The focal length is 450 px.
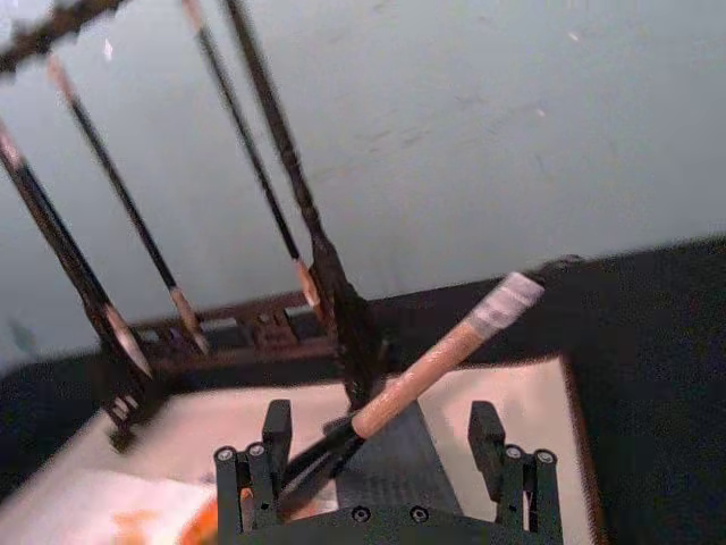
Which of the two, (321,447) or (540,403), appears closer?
(321,447)

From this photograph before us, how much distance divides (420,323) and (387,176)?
15.7 centimetres

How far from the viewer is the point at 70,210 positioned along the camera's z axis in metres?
0.618

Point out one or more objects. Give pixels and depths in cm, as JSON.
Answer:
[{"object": "brush", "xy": [442, 357], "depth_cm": 20.8}]

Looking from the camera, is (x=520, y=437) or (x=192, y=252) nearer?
(x=520, y=437)

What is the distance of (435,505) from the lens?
0.704 feet

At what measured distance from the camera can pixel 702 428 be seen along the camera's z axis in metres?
0.250

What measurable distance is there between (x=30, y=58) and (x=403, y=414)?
36.5 cm

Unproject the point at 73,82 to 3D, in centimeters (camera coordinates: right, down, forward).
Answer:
(-33.8, -22.5, 52.1)

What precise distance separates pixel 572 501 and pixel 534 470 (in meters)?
0.135

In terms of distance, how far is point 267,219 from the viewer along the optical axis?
1.767 feet

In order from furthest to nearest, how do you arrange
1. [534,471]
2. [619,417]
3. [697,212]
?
1. [697,212]
2. [619,417]
3. [534,471]

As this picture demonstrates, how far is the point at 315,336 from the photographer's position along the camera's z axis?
15.94 inches

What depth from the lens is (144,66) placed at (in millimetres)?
489

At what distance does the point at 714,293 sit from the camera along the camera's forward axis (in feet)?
1.124

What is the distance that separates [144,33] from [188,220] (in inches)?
8.41

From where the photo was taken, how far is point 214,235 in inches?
22.48

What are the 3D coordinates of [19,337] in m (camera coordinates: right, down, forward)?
(-0.615, 0.117, 0.799)
